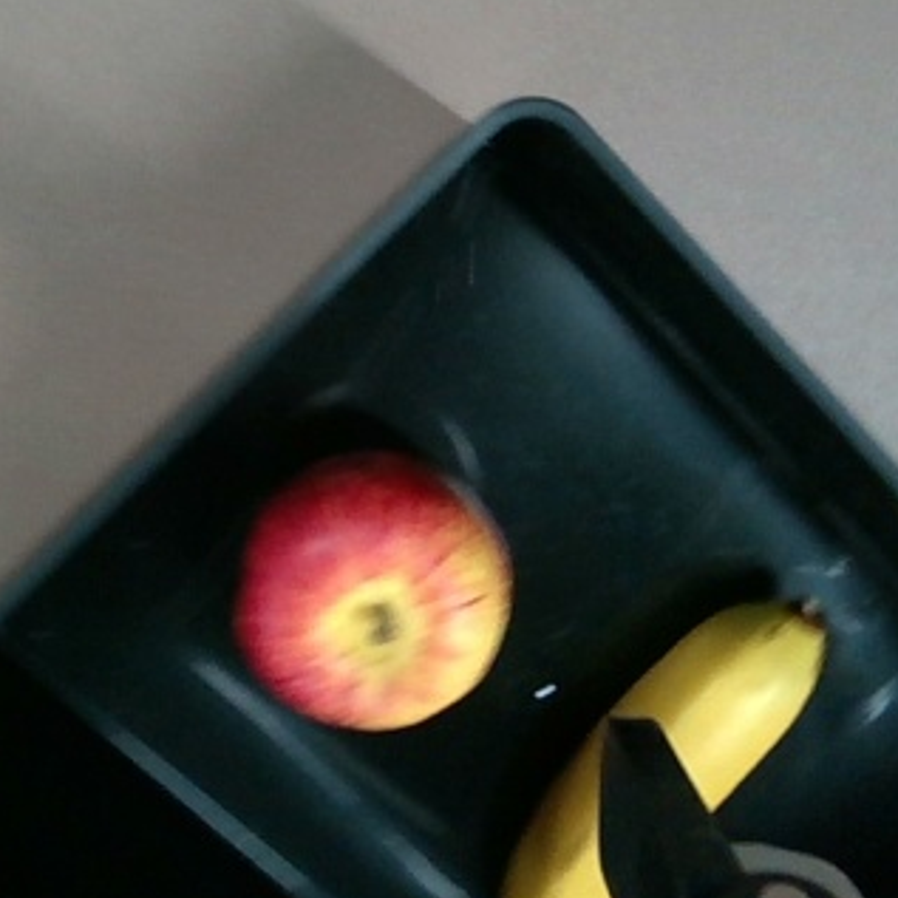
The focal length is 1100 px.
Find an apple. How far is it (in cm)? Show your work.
Position in the image: (378, 576)
Endpoints: (250, 532), (493, 653)
Apparent size = sqrt((493 - 250)^2 + (653 - 532)^2) = 271 px
Physical size ≈ 7.2 cm
Depth = focal length * physical size / apparent size = 1100 * 7.2 / 271 = 29.2 cm
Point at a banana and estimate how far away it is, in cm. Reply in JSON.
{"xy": [737, 678], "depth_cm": 32.3}
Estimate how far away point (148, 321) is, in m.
0.333
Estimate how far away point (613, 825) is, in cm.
14.2
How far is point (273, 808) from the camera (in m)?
0.375
